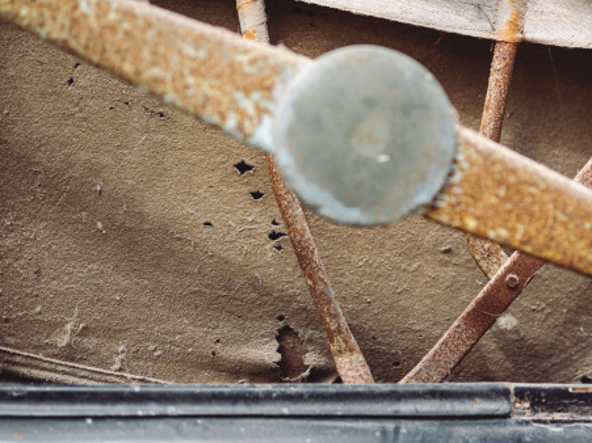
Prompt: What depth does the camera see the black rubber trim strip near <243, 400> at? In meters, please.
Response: About 0.454 meters.

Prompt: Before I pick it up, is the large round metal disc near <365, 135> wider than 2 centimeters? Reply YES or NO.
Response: YES.

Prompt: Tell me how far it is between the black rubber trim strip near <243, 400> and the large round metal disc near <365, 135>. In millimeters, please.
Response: The distance is about 129 millimeters.

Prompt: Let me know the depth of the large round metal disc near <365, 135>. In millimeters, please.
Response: The camera is 382 millimeters from the large round metal disc near <365, 135>.

